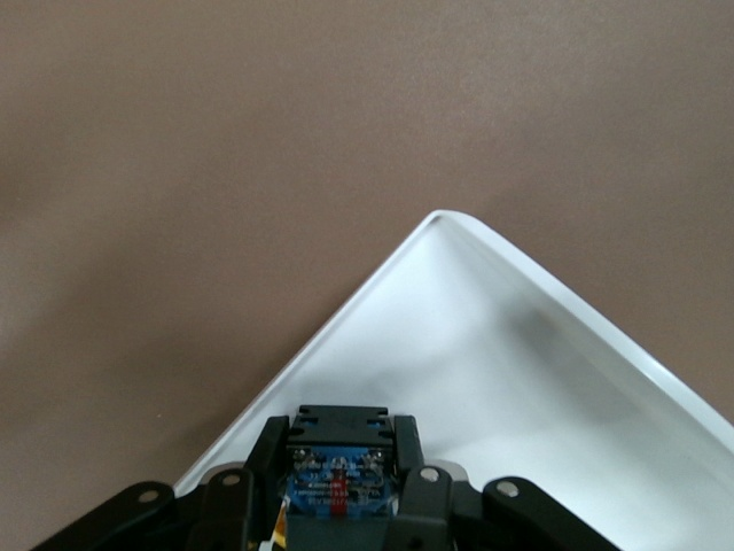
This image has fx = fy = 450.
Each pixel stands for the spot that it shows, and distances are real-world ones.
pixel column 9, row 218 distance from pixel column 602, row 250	0.307 m
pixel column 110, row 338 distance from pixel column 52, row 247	0.055 m
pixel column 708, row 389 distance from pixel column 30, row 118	0.384 m
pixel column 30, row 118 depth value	0.218 m
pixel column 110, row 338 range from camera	0.235 m
